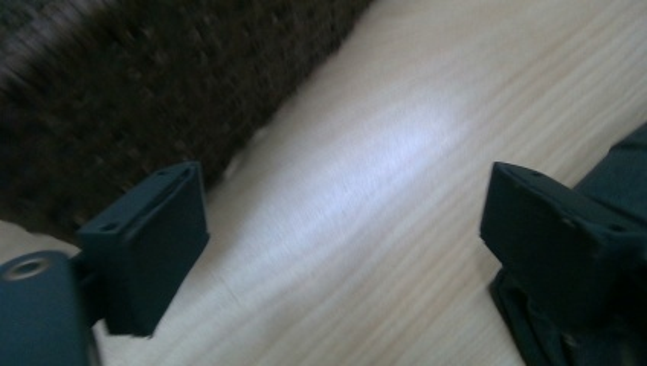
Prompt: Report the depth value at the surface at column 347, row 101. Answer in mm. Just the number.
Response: 229

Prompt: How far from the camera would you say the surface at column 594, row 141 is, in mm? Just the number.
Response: 219

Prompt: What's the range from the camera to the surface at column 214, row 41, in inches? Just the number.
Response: 5.6

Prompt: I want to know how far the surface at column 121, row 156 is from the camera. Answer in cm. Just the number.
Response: 13.4

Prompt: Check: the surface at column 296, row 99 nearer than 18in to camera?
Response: yep

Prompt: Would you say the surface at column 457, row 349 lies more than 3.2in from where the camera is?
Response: yep

